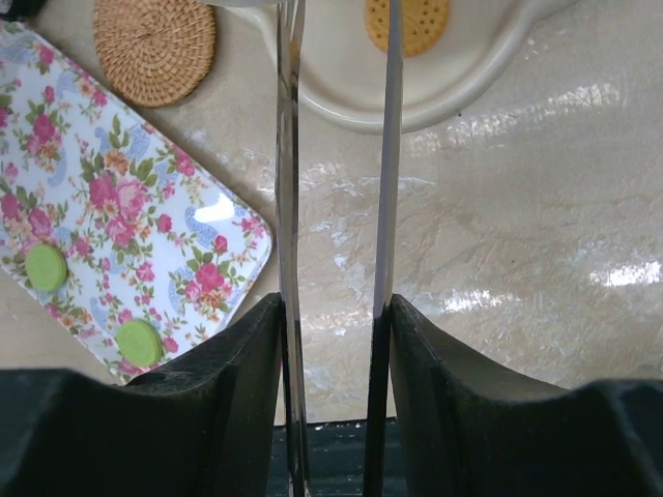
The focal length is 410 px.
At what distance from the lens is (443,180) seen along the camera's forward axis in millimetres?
256

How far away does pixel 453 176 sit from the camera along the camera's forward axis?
0.831 ft

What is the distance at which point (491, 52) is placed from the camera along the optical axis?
0.232 metres

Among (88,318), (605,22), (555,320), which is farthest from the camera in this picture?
(88,318)

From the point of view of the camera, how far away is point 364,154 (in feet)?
0.881

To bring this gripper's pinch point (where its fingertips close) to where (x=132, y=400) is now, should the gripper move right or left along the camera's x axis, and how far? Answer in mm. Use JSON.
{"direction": "left", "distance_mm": 21}

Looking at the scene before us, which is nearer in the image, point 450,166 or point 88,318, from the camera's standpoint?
point 450,166

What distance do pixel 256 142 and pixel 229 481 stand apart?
25.2 cm

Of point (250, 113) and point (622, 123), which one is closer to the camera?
point (622, 123)

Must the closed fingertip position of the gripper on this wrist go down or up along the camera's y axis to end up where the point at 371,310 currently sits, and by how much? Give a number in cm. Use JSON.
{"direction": "down", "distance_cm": 2.1}

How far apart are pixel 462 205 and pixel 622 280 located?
10.1cm

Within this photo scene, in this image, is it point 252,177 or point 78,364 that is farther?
point 78,364

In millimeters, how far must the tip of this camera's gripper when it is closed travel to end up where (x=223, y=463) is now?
86

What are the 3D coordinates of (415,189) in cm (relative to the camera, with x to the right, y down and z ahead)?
(4.9, -4.2, 26.2)

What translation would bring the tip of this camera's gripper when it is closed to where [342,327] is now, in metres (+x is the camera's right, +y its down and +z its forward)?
(0.003, 0.035, 0.150)

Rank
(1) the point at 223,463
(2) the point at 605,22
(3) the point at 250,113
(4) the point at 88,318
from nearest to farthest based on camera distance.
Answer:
(1) the point at 223,463, (2) the point at 605,22, (3) the point at 250,113, (4) the point at 88,318

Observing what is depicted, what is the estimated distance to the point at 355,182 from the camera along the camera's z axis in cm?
27.4

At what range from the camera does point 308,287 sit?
0.301 m

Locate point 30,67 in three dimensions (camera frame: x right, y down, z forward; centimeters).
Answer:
(-26.2, -15.9, 34.2)

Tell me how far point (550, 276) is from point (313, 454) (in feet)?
0.733

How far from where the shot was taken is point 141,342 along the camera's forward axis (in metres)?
0.352

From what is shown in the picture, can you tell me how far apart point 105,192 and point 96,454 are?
35.7 centimetres

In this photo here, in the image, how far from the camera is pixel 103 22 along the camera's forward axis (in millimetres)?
306

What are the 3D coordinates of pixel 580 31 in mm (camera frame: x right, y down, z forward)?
(130, -120, 217)

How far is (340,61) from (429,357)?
0.228 meters

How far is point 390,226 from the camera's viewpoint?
269 mm

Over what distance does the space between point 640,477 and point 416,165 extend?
243 mm
